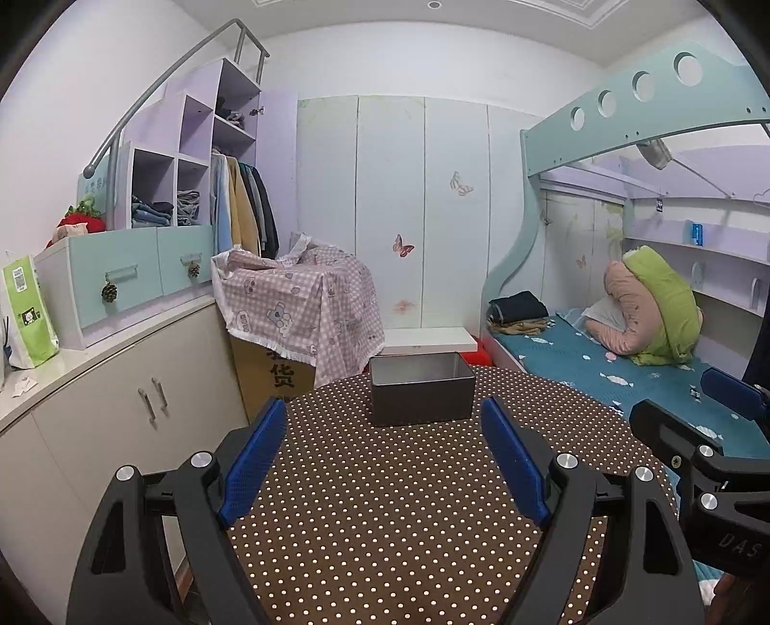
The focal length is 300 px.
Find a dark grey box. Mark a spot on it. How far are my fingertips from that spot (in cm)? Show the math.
Where the fingertips would meet: at (385, 400), depth ≈ 13.1 cm
Dark grey box: at (415, 389), depth ≈ 38.6 cm
Ahead = object depth − fingertip depth = 38.6 − 13.1 = 25.5 cm
Right of the fingertips ≈ 3.9 cm
Down from the fingertips ≈ 5.4 cm
Straight-line distance = √(ahead² + right² + down²) = √(25.5² + 3.9² + 5.4²) = 26.4 cm
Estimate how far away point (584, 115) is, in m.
0.827
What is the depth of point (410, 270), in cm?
177.3
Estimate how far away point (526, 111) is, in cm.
143.8
